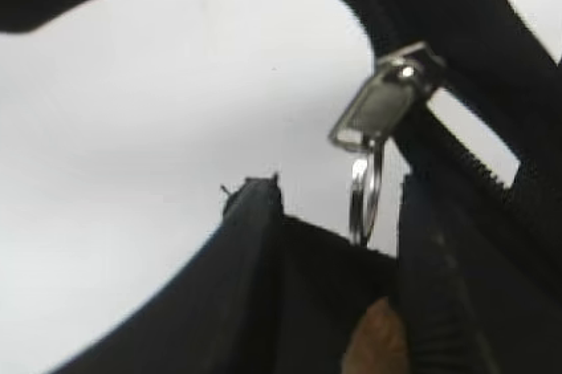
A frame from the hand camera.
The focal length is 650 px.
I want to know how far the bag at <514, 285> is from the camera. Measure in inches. 3.3 inches
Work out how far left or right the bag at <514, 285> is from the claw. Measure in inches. right 0.8 inches
